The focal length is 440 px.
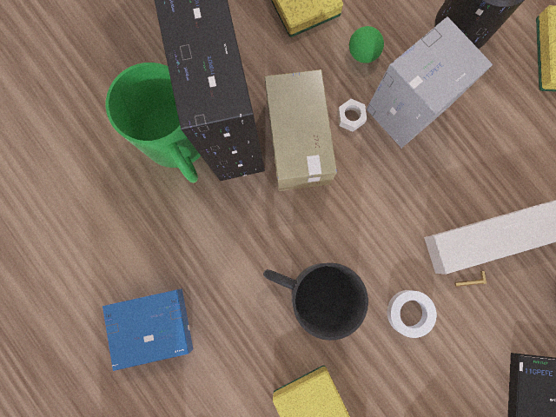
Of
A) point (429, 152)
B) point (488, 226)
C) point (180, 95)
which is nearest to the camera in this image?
point (180, 95)

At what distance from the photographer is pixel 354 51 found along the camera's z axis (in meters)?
0.54

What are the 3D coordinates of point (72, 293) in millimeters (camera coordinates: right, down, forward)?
(-240, 99, 532)

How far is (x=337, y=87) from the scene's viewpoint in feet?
1.84

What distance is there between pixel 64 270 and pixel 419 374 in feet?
1.43

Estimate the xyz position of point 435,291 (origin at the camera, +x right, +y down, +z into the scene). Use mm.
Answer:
(190, 100, 525)

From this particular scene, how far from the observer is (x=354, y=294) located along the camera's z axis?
0.52 meters

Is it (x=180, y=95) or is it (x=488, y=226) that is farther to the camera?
(x=488, y=226)

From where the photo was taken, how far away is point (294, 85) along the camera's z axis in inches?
19.02

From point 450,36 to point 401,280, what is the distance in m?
0.28

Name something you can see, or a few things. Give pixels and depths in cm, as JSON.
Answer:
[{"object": "mug", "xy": [150, 116], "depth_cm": 55.4}, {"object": "box", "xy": [426, 81], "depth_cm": 42.6}]

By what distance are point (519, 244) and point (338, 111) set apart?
263mm

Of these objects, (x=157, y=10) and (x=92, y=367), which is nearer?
(x=157, y=10)

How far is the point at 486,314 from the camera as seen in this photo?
521 millimetres

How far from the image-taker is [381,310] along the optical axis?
524mm

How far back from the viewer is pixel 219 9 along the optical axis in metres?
0.35

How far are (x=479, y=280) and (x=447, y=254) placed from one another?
6.7 cm

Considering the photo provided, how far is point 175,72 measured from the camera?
345mm
